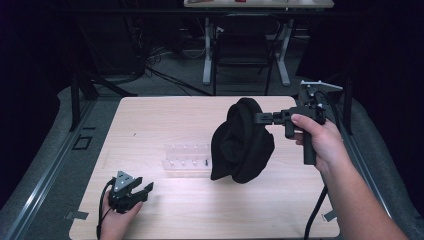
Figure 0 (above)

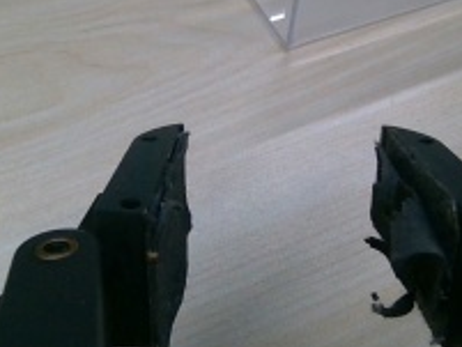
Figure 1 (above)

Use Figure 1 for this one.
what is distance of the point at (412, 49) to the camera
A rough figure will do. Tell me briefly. 19cm from the camera.
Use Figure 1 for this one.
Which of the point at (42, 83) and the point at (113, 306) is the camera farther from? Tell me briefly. That's the point at (42, 83).
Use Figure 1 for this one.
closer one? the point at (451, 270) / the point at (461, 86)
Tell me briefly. Closer: the point at (451, 270)
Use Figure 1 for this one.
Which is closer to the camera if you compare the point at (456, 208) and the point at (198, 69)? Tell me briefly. The point at (456, 208) is closer.
